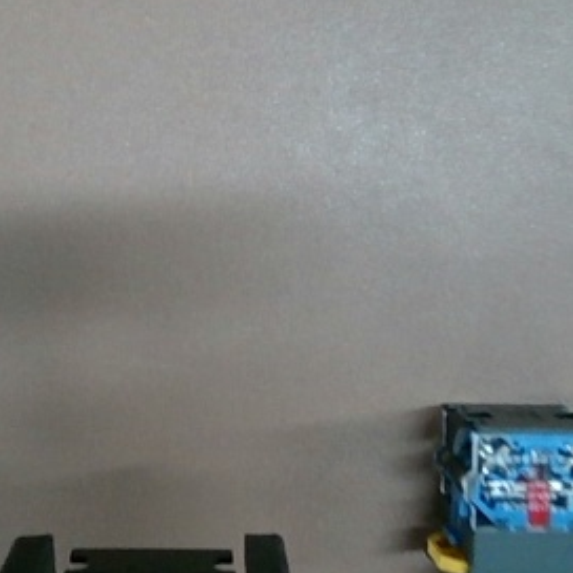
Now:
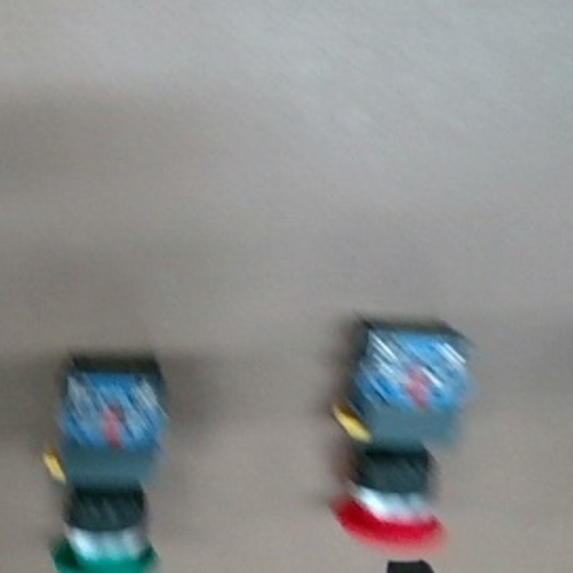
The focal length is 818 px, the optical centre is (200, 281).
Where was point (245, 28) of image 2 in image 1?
[254, 31]
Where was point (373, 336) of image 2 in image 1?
[468, 432]
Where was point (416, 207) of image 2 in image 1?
[507, 250]
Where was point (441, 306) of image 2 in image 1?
[557, 381]
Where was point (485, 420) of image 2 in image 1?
out of view
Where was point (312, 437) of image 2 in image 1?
out of view
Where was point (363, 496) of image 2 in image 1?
out of view
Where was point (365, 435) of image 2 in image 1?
out of view
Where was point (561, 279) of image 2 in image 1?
out of view
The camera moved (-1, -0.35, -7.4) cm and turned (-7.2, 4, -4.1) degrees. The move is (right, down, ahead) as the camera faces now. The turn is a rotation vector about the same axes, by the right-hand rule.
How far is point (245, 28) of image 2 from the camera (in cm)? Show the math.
Same point in image 1: (254, 31)
Lens distortion: small
Corrected for the turn = (254, 31) rotated by (7.2, -4, 4.1) degrees = (220, -83)
Parallax in y = -83 - 28 = -111 px
Pixels from centre = -83 - 281 = -364 px
Depth = (focal length * move down - pixels from centre * move ahead) / parallax = (818 * (-0.35) - (-364) * (-7.4)) / (-111) = (-286.3 - 2693.6) / (-111) = -2979.9 / (-111) = 26.8 cm
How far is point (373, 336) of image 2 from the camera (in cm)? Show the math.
Same point in image 1: (468, 432)
Lens distortion: small
Corrected for the turn = (468, 432) rotated by (7.2, -4, 4.1) degrees = (395, 342)
Parallax in x = 395 - 373 = 22 px
Pixels from centre = 395 - 200 = 195 px
Depth = (focal length * move right - pixels from centre * move ahead) / parallax = (818 * (-1) - 195 * (-7.4)) / 22 = (-818 - (-1443)) / 22 = 625 / 22 = 28.4 cm
